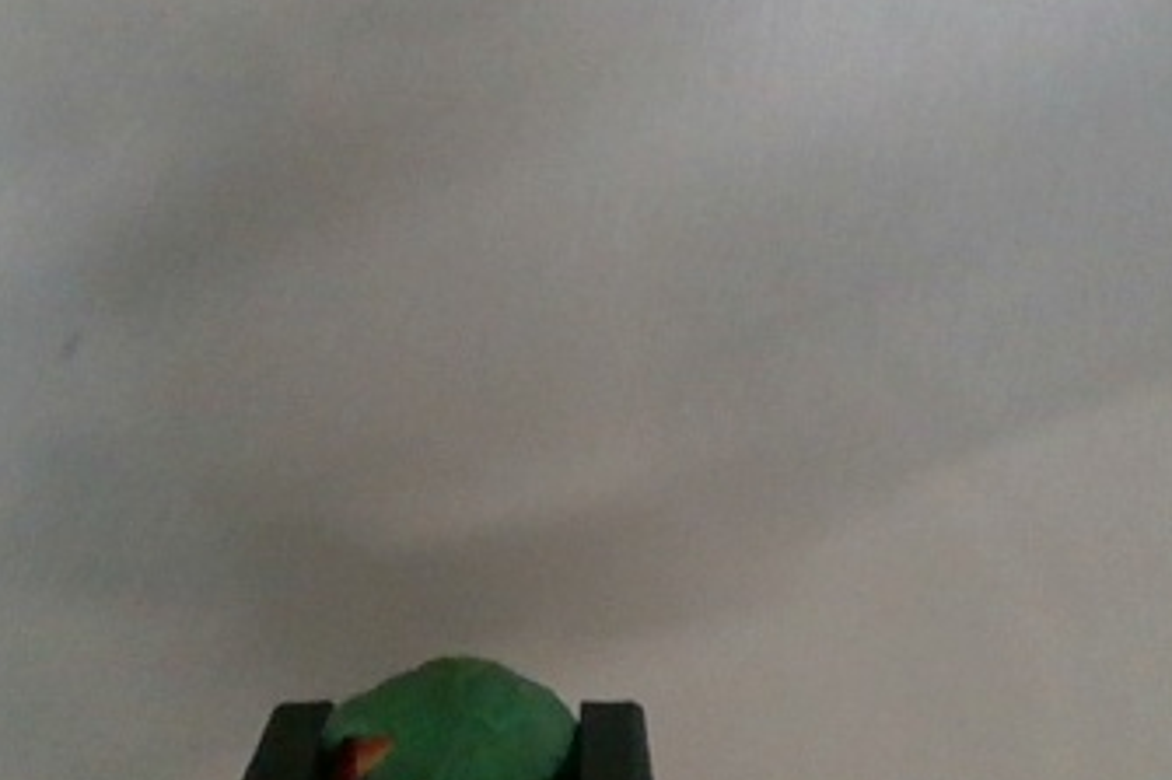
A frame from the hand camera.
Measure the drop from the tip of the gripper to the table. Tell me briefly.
The drop is 7cm.
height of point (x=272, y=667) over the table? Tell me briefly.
It's 0cm up.
